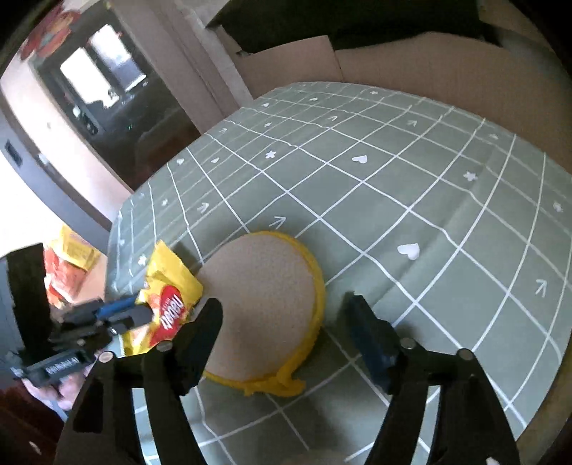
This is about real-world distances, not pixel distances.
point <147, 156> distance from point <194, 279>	55in
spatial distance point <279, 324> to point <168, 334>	4in
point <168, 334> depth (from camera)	6in
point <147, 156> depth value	44in
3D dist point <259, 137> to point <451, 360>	12in
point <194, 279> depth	6in
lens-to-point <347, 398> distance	4in
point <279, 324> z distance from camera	5in
